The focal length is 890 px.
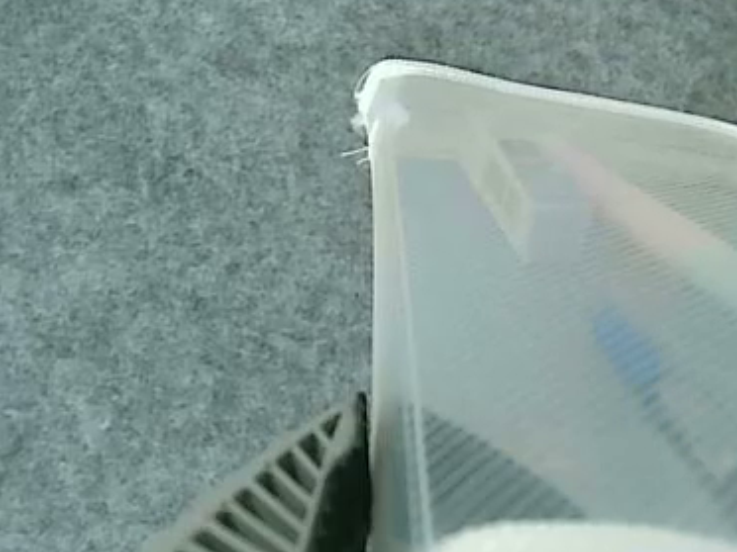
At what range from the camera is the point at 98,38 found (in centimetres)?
26.7

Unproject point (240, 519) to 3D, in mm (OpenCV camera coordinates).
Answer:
(-15, 28, 103)

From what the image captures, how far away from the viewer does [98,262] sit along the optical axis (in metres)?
0.265

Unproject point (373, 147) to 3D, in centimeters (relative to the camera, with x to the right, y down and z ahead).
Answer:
(0.2, -3.7, 26.4)

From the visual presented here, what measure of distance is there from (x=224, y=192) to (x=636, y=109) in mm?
124

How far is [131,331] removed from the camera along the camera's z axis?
0.265 meters

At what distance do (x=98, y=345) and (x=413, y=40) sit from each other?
126 millimetres

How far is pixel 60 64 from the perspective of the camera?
0.877ft

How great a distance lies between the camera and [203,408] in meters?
0.264

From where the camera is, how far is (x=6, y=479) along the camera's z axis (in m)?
0.264

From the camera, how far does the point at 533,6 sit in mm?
266

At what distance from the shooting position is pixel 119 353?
0.264m

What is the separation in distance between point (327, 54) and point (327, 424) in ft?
0.530

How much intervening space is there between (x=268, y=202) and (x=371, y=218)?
3.0 cm

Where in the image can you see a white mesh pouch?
(668,361)
